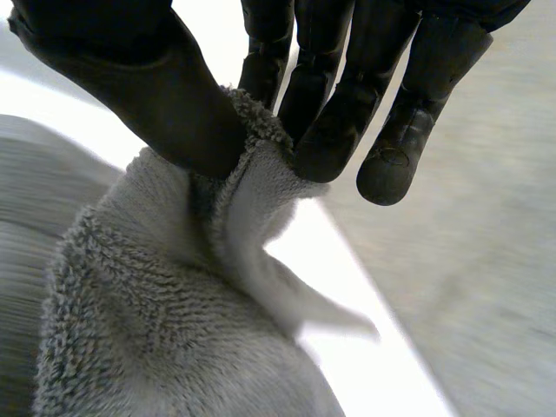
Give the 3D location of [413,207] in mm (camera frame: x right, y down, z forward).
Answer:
(240, 3, 589)

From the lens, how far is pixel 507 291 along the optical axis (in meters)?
0.49

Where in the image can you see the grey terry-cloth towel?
[148,322]

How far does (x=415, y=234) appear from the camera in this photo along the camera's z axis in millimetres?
580

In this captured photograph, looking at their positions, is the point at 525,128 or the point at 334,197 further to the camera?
the point at 334,197

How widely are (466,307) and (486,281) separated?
51 millimetres

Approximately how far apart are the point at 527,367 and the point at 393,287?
0.674 ft

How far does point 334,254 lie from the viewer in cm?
55.7

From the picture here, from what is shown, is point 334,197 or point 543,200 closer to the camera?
point 543,200

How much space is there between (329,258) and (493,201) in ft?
0.87

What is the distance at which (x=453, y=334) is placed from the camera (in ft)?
1.72

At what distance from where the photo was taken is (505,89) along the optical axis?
535mm

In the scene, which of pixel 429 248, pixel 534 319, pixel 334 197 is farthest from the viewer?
pixel 334 197

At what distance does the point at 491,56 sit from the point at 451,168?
0.627 ft

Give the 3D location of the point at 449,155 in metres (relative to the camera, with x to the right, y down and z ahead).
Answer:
(0.292, -0.083, 0.568)

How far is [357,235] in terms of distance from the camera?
64.0 cm

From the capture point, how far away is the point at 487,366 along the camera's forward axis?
493 mm

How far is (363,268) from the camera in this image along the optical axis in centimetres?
59.6
